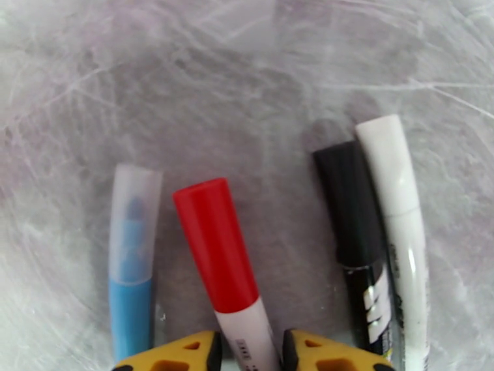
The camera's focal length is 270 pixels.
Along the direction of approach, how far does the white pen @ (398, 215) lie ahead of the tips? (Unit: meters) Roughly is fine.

Roughly 0.01 meters.

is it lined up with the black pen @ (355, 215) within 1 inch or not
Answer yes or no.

No

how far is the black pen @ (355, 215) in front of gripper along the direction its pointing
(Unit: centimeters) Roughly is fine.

Around 1 centimeter to go.

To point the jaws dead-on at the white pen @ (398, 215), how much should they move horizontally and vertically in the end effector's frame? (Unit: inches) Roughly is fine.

The sideways and vertical offset from the gripper's axis to the white pen @ (398, 215) is 2 inches right and 2 inches up.

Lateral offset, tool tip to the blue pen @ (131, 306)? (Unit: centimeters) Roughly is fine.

4 centimeters left to line up with the blue pen @ (131, 306).

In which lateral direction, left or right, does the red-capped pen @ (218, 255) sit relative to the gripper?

I'm going with left.

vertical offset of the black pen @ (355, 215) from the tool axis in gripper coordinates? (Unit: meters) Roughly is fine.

The up/down move of the end effector in its own frame that lines it up with the black pen @ (355, 215) is 0.05 meters up.

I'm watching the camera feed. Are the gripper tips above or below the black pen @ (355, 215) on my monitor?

The gripper tips appear below the black pen @ (355, 215) in the photo.

